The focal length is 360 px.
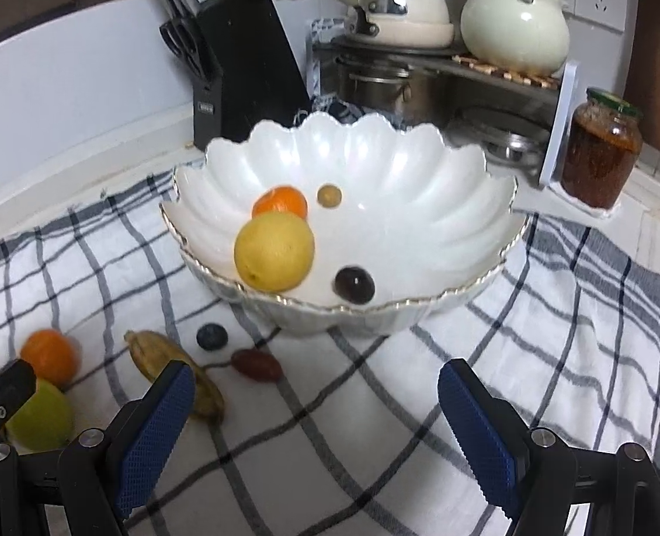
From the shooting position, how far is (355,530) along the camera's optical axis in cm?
14.7

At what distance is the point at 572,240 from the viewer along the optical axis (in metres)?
0.30

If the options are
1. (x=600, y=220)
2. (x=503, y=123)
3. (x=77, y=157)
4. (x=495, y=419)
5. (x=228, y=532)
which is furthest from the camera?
(x=503, y=123)

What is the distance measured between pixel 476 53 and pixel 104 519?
0.55 metres

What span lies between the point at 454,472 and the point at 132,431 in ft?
0.56

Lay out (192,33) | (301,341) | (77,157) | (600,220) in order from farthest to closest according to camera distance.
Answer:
(77,157) > (600,220) > (192,33) > (301,341)

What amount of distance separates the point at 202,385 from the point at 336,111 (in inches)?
15.96

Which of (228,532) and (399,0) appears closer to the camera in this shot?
(228,532)

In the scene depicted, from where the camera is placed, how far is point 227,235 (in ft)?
0.98

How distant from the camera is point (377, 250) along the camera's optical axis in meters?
0.30

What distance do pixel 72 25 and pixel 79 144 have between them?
171mm

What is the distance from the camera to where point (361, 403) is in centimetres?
20.5

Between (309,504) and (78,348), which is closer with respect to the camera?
(309,504)

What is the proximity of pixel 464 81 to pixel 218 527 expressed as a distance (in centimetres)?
62.5

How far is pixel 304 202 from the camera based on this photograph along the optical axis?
0.963 feet

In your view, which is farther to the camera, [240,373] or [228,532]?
[240,373]

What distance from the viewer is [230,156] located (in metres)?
0.34

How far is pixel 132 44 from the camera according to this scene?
0.36 metres

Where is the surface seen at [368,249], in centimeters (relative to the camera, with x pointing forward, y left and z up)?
(30.4, -3.2, 1.5)

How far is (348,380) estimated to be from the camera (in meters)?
0.22

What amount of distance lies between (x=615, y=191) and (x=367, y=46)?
391 millimetres

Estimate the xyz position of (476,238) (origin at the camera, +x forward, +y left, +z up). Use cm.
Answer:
(27.9, -12.1, 2.4)

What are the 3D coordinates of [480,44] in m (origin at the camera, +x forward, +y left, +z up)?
(0.380, -0.202, 0.295)
